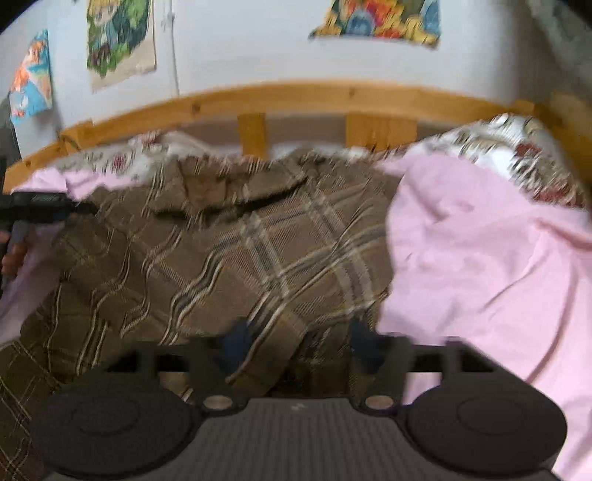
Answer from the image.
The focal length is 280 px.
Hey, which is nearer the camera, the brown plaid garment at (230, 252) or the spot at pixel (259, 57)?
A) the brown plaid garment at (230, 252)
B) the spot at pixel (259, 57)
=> A
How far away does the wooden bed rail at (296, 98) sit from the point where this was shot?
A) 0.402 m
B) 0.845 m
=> A
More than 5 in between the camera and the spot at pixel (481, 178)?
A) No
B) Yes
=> B
